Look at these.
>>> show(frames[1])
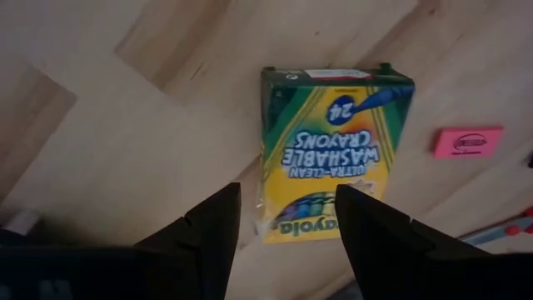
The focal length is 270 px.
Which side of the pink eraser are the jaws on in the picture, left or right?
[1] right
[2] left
2
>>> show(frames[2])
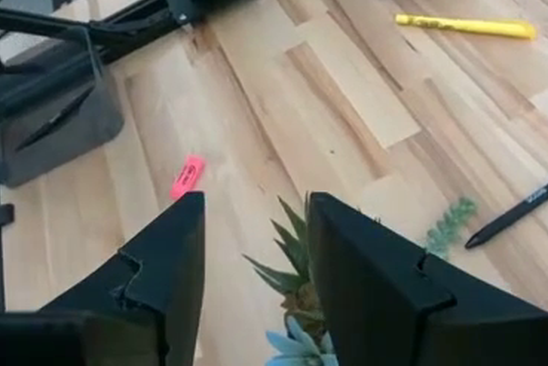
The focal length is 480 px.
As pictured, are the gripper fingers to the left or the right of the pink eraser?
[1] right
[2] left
1
